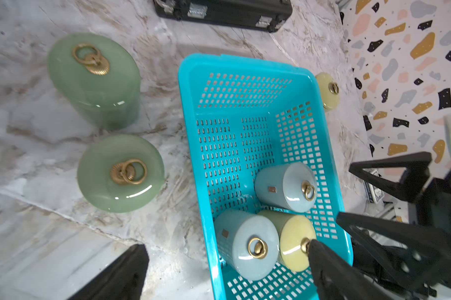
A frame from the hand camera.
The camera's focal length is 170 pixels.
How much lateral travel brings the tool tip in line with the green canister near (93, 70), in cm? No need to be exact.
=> Left by 13 centimetres
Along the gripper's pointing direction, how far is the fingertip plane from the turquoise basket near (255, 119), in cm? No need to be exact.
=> Around 30 centimetres
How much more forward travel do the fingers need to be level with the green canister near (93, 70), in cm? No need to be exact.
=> Around 12 centimetres
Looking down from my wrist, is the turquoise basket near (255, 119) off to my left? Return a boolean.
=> False
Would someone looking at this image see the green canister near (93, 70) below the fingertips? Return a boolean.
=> False
